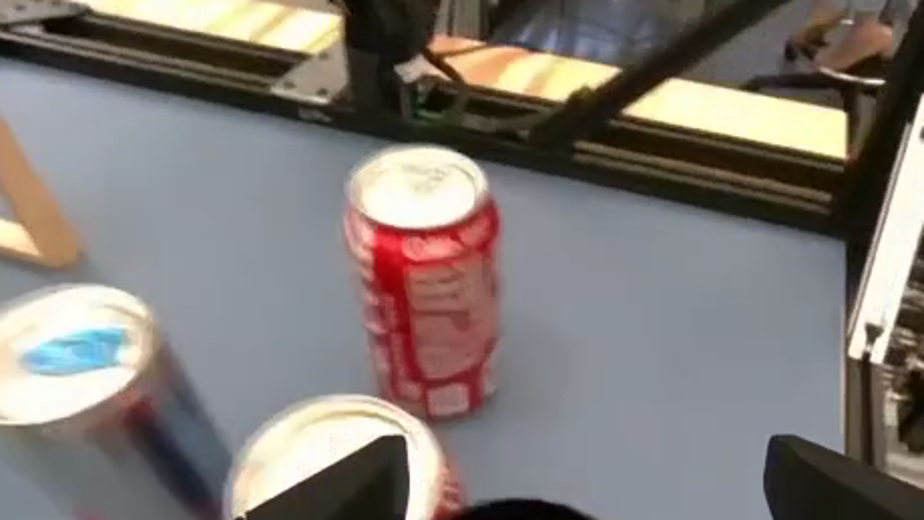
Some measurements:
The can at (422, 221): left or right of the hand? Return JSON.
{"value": "left"}

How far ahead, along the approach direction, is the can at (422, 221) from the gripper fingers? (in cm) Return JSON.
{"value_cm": 14.6}

